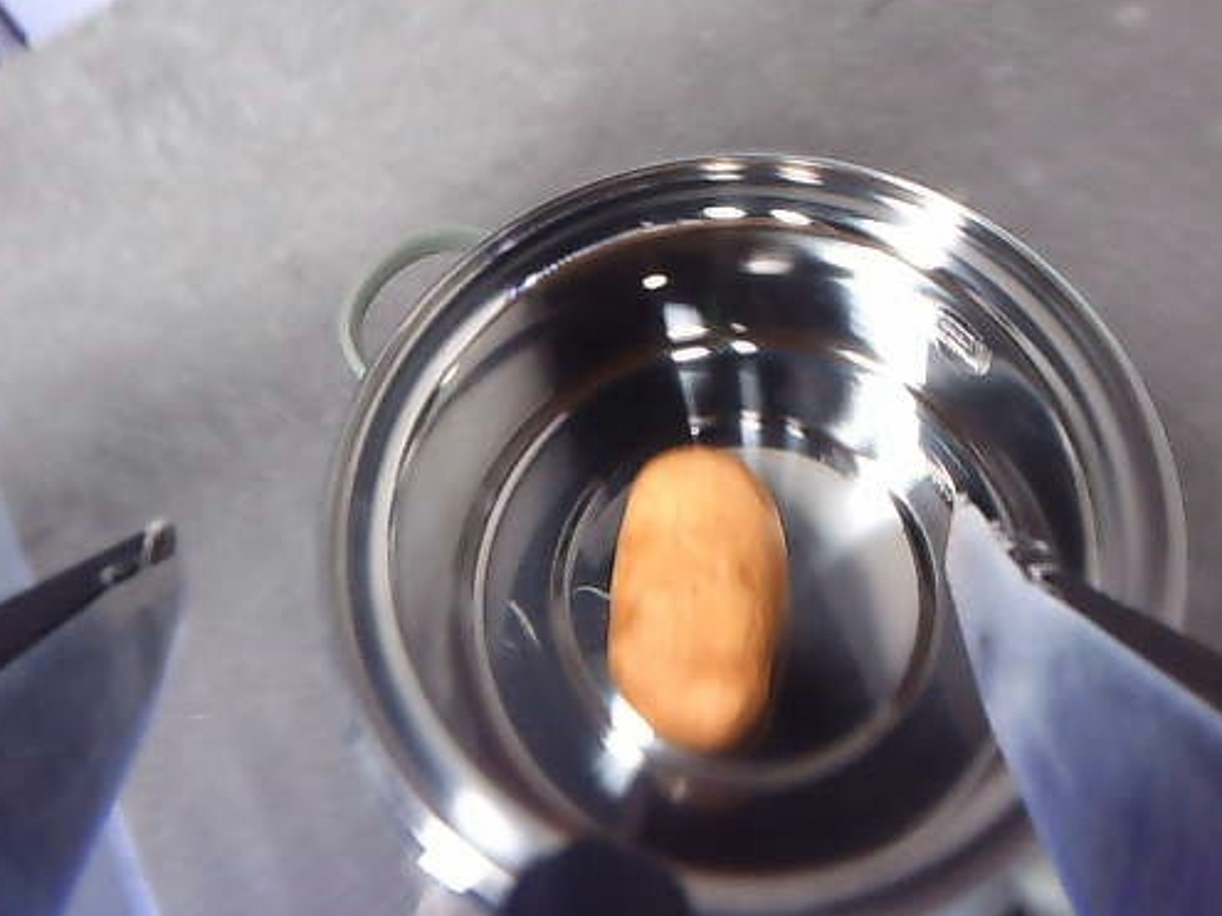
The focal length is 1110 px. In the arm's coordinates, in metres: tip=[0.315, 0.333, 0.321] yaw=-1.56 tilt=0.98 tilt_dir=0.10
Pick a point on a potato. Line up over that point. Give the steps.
Potato: pixel (699, 598)
Where the gripper would land: (672, 878)
Error right in the image ≈ 0.014 m
Error up in the image ≈ 0.071 m
Image right, in the arm's axes = (cos(yaw), sin(yaw)) = (cos(-1.56), sin(-1.56)) = (0.011, -1.000)
Image up, in the arm's axes = (-sin(yaw), cos(yaw)) = (1.000, 0.011)
Move = error right × image right + error up × image up = 0.014 × (0.011, -1.000) + 0.071 × (1.000, 0.011) = (0.071, -0.013) m
Goal = tip + move = (0.315, 0.333) + (0.071, -0.013) = (0.386, 0.320) m
Distance to move = √(0.071² + (-0.013)²) = 0.072 m
Lined up to begin with (within 0.02 m)? 0.072 ≥ 0.02, so no
